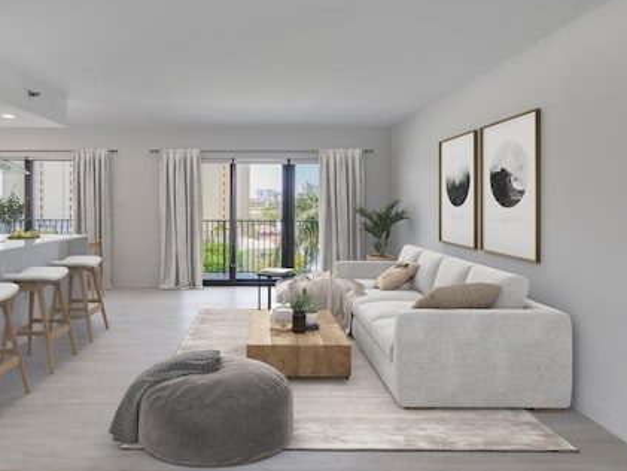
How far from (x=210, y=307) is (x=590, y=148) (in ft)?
15.3

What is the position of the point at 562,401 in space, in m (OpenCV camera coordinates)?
(1.53, 1.03, 3.70)

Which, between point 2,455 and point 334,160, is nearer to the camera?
point 2,455

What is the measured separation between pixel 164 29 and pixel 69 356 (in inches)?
113

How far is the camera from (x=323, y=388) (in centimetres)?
403

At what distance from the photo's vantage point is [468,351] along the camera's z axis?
366 cm

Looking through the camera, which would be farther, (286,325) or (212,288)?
(212,288)

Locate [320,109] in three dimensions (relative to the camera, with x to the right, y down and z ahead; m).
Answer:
(0.08, -1.57, 6.89)

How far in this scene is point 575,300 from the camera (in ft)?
12.4

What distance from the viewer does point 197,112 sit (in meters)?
6.92

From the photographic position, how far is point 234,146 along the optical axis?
845cm

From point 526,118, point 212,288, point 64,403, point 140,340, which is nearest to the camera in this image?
point 64,403

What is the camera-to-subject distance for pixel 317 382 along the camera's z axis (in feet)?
13.6

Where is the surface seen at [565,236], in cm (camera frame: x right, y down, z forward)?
(166, 0, 389)

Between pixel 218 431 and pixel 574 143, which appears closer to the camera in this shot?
pixel 218 431

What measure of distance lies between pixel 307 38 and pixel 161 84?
1.98 m

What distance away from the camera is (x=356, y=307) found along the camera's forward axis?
5.13 m

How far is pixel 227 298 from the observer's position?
24.7 ft

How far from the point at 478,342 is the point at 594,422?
781 millimetres

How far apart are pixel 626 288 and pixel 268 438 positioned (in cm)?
213

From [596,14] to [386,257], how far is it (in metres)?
4.55

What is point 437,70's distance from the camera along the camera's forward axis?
500 centimetres

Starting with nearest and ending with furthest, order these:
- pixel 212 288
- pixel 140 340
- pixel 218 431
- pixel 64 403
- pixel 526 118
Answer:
pixel 218 431, pixel 64 403, pixel 526 118, pixel 140 340, pixel 212 288
